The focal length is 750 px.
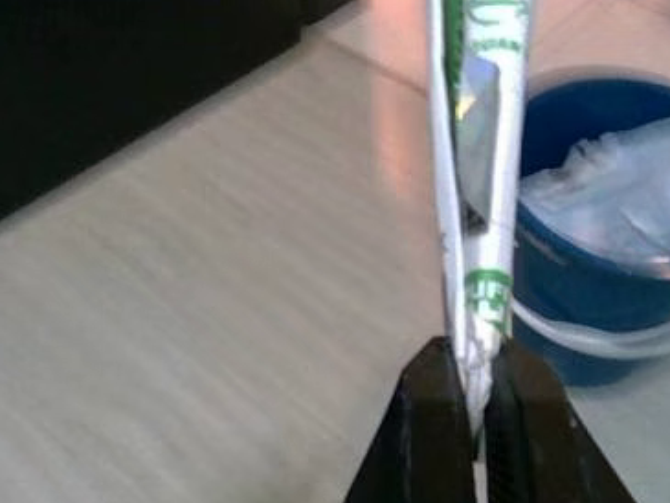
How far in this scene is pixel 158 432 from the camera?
3.018ft

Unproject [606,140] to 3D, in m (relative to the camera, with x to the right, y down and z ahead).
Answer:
(0.320, -0.130, 0.869)

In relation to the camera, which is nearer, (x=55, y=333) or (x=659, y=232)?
(x=659, y=232)

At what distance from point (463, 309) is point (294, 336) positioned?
2.953 feet

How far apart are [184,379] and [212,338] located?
0.214 ft

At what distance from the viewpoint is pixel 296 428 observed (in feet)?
2.971

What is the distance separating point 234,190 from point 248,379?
34.1cm

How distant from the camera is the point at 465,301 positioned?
10.0 centimetres

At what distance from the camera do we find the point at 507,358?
0.095 m

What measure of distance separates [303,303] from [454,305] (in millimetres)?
929

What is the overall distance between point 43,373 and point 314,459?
37.1 centimetres

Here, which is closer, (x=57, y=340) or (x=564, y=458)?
(x=564, y=458)

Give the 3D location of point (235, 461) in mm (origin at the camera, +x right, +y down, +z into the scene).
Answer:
(-114, 246, 887)

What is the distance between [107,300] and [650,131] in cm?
72.9

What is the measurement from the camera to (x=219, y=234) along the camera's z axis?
1.118 meters

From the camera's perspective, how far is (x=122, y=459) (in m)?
0.901

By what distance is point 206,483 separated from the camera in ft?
2.865

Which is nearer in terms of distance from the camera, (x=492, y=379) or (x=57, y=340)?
(x=492, y=379)

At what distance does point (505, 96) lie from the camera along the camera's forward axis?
114 mm

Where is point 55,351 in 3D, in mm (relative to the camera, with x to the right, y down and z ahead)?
(-358, 130, 1003)

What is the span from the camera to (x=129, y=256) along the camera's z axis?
110.1 centimetres

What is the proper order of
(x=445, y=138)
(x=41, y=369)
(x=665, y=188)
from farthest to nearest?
(x=41, y=369) > (x=665, y=188) > (x=445, y=138)

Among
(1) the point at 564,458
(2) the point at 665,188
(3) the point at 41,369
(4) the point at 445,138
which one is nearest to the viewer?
(1) the point at 564,458
